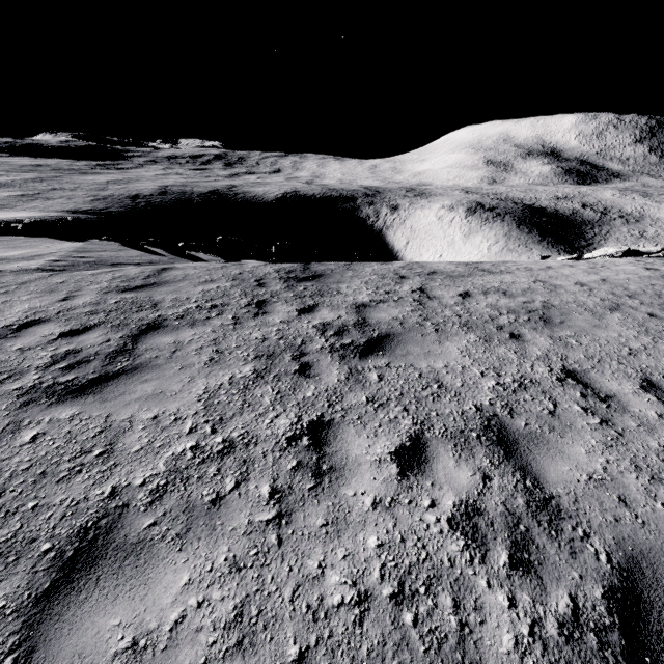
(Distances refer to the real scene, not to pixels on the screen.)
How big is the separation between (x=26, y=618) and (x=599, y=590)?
3.98 metres

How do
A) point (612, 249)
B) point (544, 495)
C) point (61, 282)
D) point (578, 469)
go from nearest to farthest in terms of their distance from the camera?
point (544, 495) < point (578, 469) < point (61, 282) < point (612, 249)

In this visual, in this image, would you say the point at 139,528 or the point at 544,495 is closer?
the point at 139,528

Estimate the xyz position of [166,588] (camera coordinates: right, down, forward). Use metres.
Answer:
(-1.17, 1.82, 2.35)

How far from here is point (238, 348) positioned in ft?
17.9

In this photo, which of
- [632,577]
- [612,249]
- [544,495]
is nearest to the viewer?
[632,577]

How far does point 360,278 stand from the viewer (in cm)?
949

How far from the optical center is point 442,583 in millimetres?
2457

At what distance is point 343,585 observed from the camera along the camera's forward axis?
2416 millimetres

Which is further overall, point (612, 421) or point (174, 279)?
point (174, 279)

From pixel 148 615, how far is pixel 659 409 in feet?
20.0

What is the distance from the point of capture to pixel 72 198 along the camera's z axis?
241ft

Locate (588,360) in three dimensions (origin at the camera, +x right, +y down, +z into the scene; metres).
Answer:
(4.31, 0.48, 5.57)

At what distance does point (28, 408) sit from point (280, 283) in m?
5.58

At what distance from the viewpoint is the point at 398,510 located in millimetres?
2967

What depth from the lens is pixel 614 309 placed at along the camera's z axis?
786 centimetres

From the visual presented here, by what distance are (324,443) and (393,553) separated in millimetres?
1285

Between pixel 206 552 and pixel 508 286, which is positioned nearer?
pixel 206 552

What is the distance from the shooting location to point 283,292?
26.2ft

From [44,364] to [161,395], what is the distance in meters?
2.06

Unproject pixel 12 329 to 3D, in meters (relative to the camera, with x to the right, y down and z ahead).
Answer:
(-5.50, -0.04, 5.72)

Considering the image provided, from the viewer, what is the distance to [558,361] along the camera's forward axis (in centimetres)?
550

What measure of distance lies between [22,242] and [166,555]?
14821 millimetres
